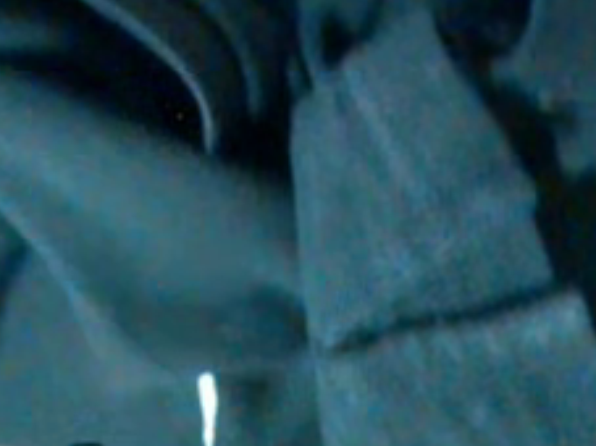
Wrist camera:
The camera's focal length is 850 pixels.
> Compared with the surface at column 552, row 329, is the surface at column 30, row 266 farther from the camera? (yes/no)
Yes.
> Estimate, in the real 3D scene, the distance from the surface at column 403, row 103 to the surface at column 510, row 219. Round it.
3 centimeters.
> How far is the surface at column 594, row 297 from where the picture was taken? Round it.
17 centimeters.
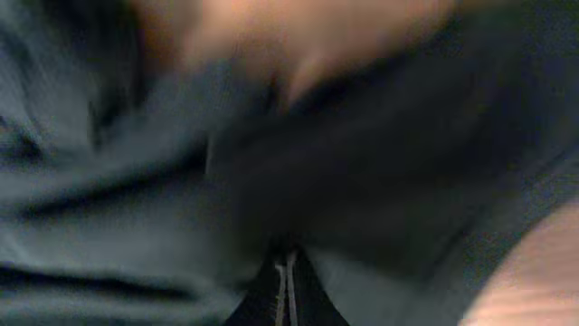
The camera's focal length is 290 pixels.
> Estimate, in the real 3D scene, the distance from the surface at column 70, row 253 to the surface at column 137, row 159. Round it.
6 centimeters.
> How far is the surface at column 70, row 253 from where the picture was taken? Round it.
14 centimeters.
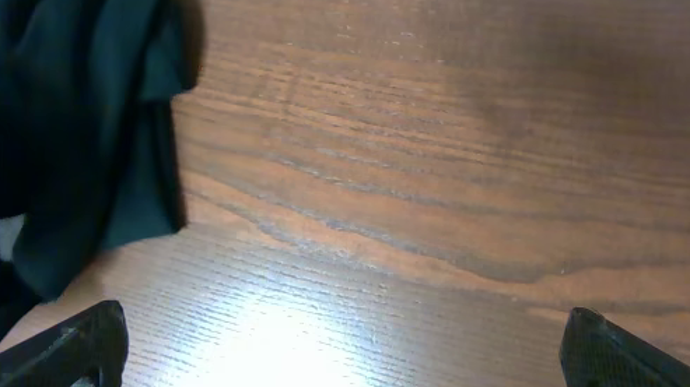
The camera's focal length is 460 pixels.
> Estimate, in the real 3D scene, the distance from the surface at column 437, row 310 to the surface at column 455, row 28. Round it.
17 centimeters.
> How far is the surface at column 46, row 320 from where the picture was taken? Round it.
32 centimeters.
